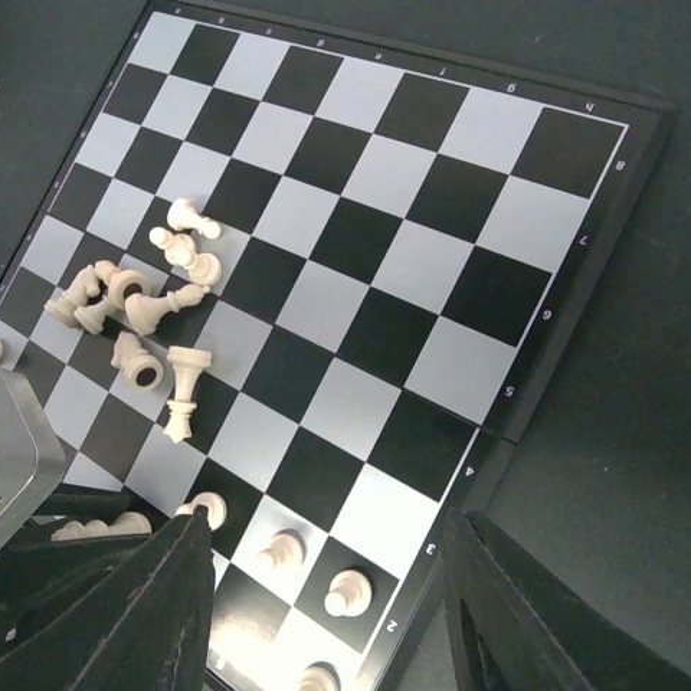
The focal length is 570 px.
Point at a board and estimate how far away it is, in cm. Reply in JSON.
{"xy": [421, 208], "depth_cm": 23.3}
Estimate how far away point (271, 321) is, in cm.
24.7
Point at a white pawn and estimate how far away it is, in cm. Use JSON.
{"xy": [141, 370], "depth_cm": 24.8}
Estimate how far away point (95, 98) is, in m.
0.314
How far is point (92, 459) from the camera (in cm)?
26.4
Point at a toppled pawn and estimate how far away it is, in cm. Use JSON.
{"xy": [183, 216], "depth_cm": 26.0}
